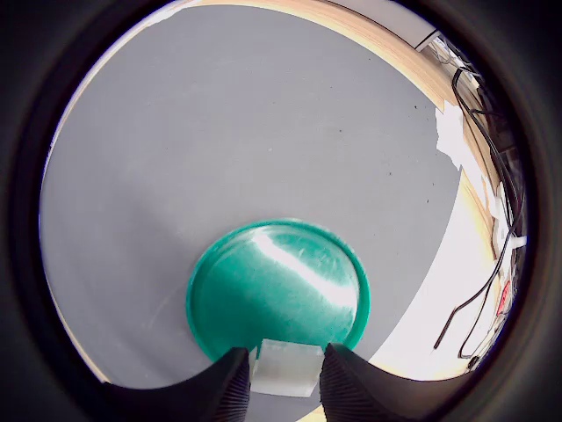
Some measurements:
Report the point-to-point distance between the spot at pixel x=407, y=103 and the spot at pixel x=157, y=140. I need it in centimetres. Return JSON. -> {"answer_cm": 15.8}
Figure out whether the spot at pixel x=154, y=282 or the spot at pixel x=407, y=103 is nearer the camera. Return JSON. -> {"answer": "spot at pixel x=154, y=282"}
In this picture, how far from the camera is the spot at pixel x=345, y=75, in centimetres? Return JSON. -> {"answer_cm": 12.3}
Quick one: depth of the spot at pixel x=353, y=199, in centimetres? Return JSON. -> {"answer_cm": 11.6}
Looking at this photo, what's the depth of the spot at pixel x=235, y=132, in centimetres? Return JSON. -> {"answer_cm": 11.2}
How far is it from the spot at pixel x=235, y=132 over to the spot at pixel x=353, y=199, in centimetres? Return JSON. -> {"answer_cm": 6.5}
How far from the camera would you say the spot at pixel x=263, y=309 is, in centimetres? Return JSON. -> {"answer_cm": 10.4}
